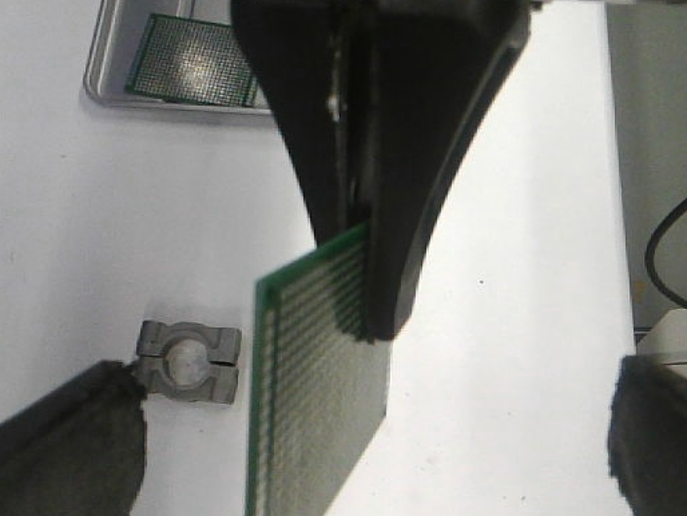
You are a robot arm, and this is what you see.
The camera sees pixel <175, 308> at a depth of 14 inches.
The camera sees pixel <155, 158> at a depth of 16 inches.
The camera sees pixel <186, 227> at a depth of 15 inches.
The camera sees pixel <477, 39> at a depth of 4 inches.
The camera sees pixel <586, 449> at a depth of 13 inches.
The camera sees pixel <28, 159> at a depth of 16 inches.
